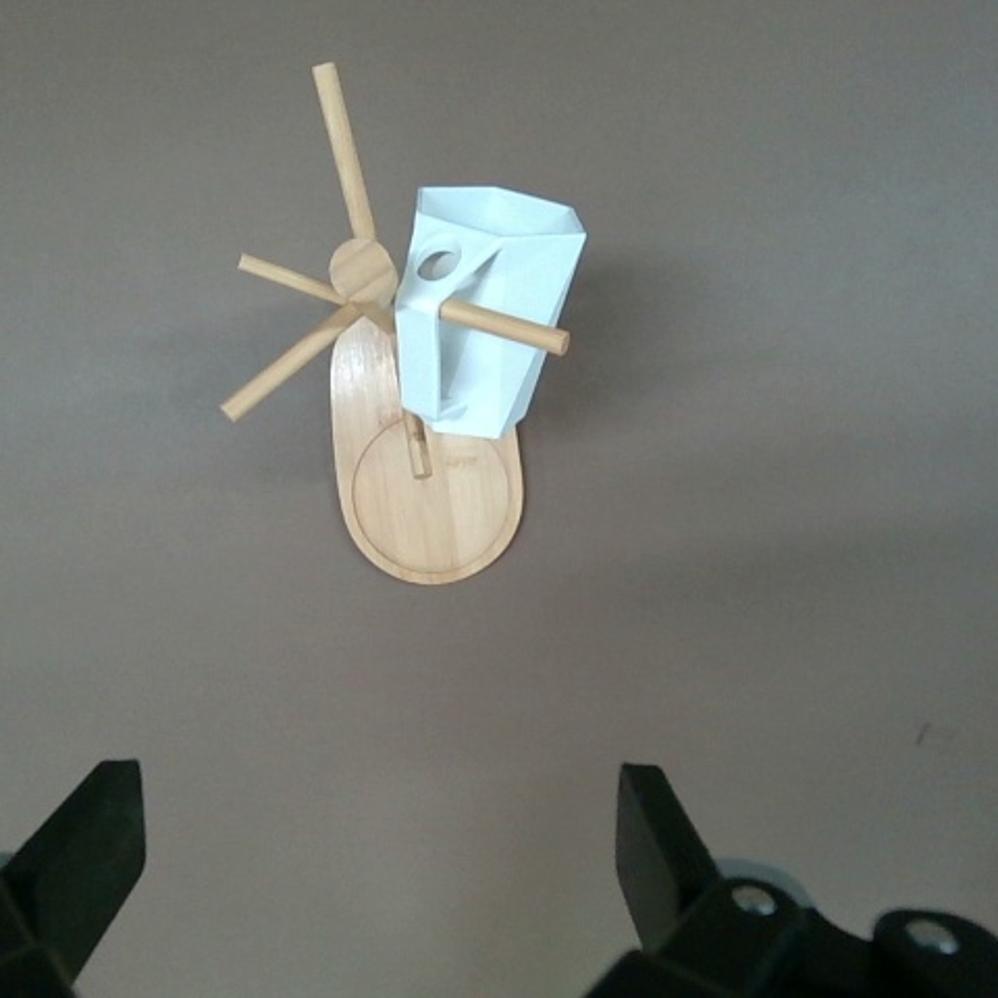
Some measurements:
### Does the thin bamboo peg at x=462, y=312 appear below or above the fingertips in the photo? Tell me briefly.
The thin bamboo peg at x=462, y=312 appears above the fingertips in the photo.

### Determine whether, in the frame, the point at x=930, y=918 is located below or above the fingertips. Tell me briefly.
The point at x=930, y=918 appears below the fingertips in the frame.

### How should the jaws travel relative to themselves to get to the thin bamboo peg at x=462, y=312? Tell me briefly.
You'd move 2.3 cm right, 12.7 cm up and 17.9 cm forward.

